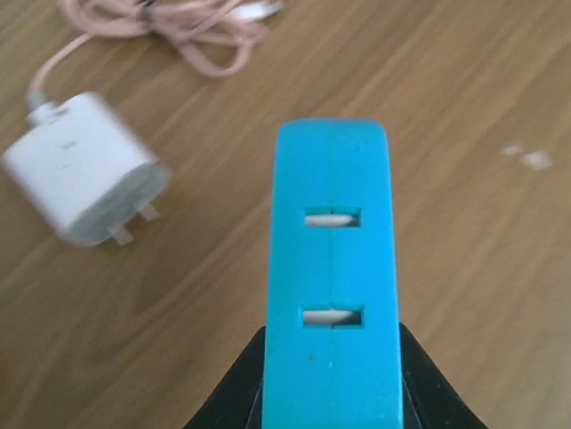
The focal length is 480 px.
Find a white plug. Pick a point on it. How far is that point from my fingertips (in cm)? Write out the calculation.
Where the fingertips would meet: at (334, 354), depth ≈ 9.5 cm
White plug: at (85, 171), depth ≈ 17.3 cm
Forward = object depth − fingertip depth = 17.3 − 9.5 = 7.8 cm
Right of the fingertips ≈ -9.0 cm
Down from the fingertips ≈ -3.8 cm
Total distance = √(forward² + right² + down²) = √(7.8² + (-9.0)² + (-3.8)²) = 12.5 cm
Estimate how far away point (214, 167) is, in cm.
20.0
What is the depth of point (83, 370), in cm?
17.8
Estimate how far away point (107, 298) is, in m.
0.186
